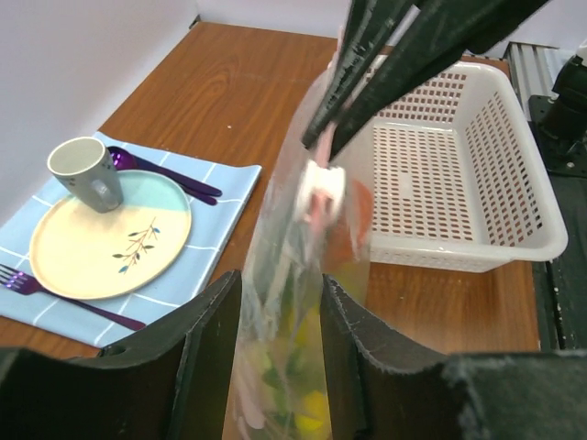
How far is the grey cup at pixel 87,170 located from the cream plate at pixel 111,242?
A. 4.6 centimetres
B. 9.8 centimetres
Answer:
B
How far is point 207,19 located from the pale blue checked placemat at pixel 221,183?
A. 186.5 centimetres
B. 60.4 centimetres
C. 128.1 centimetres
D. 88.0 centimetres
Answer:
B
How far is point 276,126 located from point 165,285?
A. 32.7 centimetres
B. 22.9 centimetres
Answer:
A
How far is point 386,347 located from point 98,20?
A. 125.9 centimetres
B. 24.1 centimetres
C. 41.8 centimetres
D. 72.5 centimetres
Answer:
D
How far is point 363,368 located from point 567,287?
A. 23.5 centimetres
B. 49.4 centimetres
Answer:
B
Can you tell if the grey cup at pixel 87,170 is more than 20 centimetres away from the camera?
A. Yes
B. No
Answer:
A
